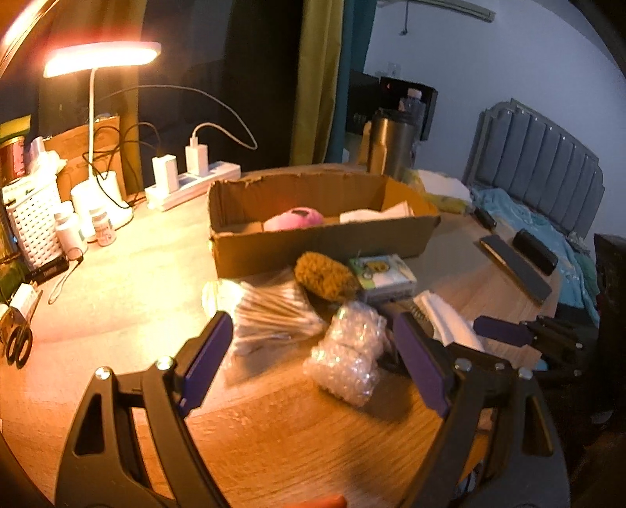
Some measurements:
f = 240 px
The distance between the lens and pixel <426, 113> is 55 inches.
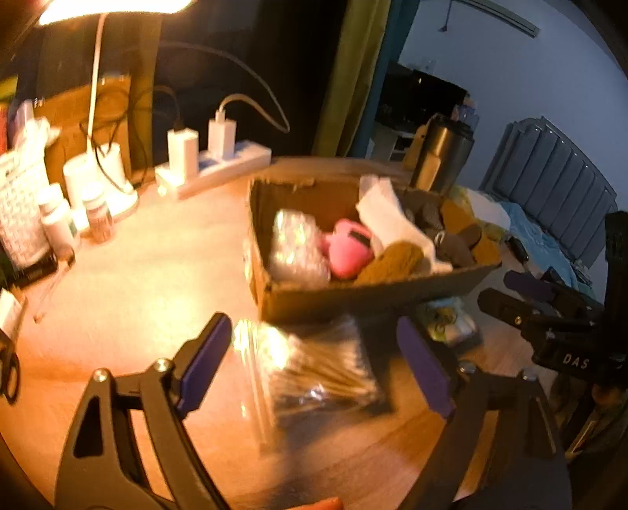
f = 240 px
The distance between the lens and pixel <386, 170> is 20 inches.
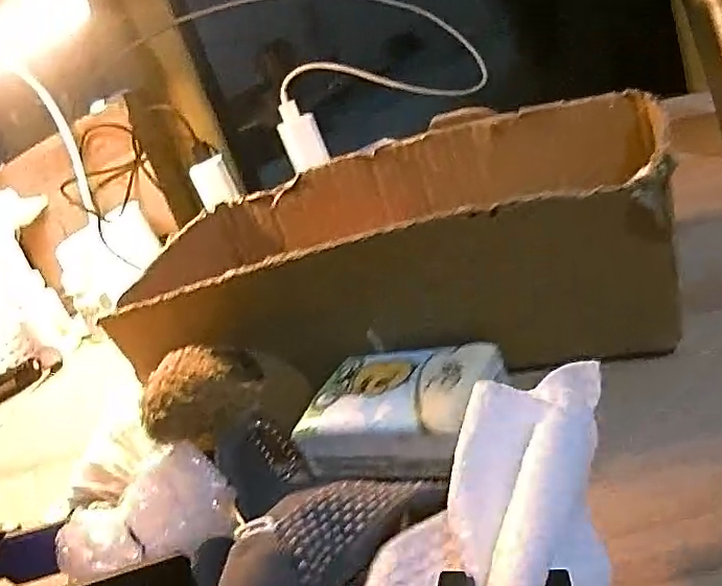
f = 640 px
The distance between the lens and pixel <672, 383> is 8 inches.
